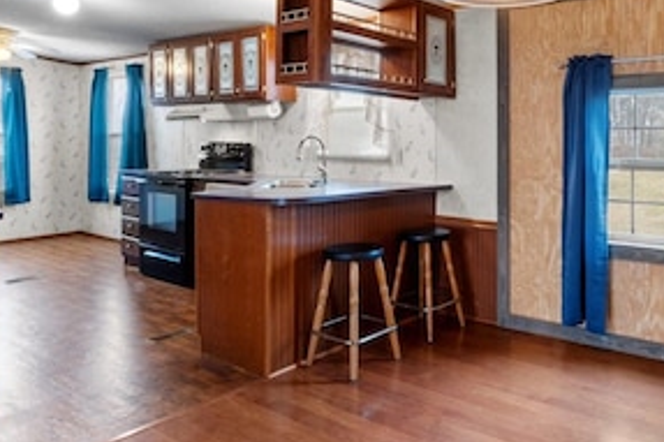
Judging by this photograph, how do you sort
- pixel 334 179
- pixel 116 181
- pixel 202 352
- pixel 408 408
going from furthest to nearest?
pixel 116 181
pixel 334 179
pixel 202 352
pixel 408 408

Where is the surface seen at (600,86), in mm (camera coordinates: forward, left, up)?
(3235, -1641, 814)

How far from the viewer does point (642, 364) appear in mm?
3250

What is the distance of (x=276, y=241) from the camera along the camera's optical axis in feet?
11.2

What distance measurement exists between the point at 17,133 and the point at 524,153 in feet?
21.1

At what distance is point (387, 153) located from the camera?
4781 mm

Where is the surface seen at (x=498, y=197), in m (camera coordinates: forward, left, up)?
(3.97, -1.19, 0.17)

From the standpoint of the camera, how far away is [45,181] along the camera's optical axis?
8402 millimetres

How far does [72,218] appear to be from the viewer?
872 centimetres

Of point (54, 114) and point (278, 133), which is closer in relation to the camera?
point (278, 133)

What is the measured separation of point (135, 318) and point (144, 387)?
1.38 meters

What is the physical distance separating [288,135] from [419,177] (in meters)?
1.96

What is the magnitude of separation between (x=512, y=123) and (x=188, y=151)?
14.8 feet

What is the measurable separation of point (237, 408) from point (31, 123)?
6391mm

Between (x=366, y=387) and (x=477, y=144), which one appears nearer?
(x=366, y=387)

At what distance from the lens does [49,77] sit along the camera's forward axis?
828 centimetres

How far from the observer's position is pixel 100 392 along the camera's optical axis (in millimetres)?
3425

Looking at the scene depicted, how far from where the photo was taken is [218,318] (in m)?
3.74

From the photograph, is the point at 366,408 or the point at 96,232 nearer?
the point at 366,408

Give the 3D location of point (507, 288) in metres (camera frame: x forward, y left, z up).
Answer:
(4.00, -1.25, -0.45)

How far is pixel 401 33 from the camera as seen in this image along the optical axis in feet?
12.4

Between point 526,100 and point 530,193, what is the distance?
632 millimetres

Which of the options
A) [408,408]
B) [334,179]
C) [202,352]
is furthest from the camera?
[334,179]
